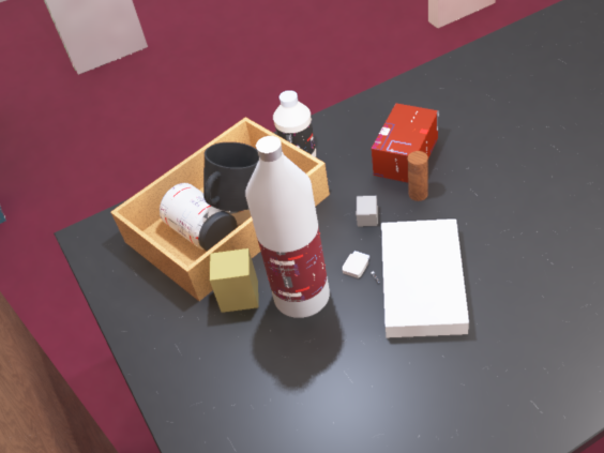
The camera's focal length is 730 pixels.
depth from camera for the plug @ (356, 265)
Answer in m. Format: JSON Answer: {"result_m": 1.16}
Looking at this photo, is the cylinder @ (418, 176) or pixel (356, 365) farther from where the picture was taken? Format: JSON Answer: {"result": "cylinder @ (418, 176)"}
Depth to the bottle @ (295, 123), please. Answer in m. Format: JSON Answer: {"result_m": 1.28}
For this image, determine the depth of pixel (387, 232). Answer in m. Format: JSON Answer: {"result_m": 1.17}
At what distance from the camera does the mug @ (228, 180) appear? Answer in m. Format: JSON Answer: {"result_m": 1.16}
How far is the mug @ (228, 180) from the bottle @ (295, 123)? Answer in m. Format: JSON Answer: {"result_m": 0.19}
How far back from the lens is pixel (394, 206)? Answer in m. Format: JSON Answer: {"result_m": 1.25}
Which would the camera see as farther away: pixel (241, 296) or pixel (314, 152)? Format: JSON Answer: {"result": "pixel (314, 152)"}
